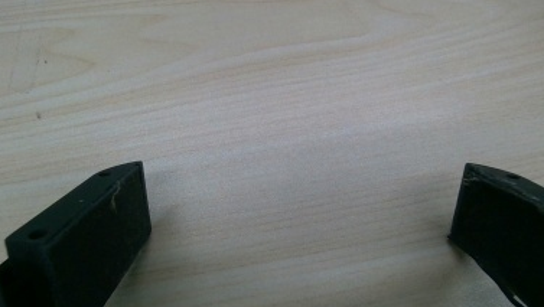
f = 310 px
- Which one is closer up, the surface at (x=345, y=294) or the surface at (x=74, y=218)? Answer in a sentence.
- The surface at (x=74, y=218) sits closer.
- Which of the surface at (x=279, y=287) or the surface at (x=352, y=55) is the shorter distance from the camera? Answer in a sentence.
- The surface at (x=279, y=287) is closer to the camera.
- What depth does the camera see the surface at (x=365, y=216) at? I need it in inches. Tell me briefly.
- 5.1in or so.
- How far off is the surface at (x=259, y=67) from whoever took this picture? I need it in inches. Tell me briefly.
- Roughly 6.2in from the viewpoint.
